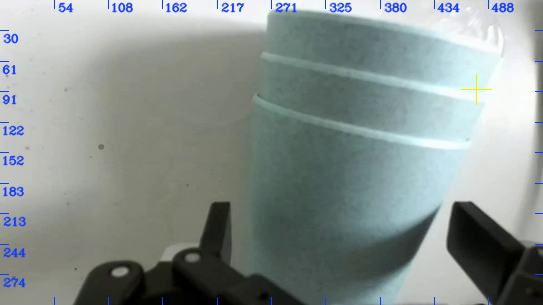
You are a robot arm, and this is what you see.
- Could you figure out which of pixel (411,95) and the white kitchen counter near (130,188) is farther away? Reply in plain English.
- The more distant is the white kitchen counter near (130,188).
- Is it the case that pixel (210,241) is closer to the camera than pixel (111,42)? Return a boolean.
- true
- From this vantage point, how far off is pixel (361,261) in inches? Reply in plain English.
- I'd estimate 5.3 inches.
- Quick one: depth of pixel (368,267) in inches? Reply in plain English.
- About 5.4 inches from the camera.
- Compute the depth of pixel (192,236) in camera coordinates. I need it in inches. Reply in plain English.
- It's roughly 8.2 inches from the lens.
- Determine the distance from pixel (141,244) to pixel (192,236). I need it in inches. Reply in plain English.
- Best guess: 1.0 inches.
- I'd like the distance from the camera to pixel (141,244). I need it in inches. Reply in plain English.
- Somewhere near 8.0 inches.
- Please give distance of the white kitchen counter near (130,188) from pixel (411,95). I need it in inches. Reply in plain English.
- Approximately 5.5 inches.
